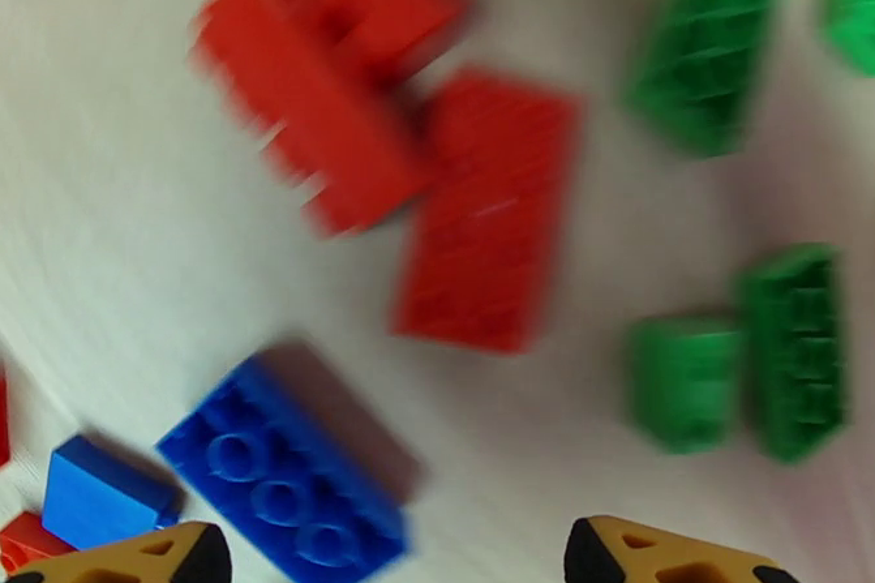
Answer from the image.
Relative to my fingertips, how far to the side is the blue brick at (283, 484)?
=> The sideways correction needed to align the end effector with the blue brick at (283, 484) is 28 millimetres left.
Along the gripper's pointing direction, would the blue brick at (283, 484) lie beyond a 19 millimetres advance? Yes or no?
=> Yes.
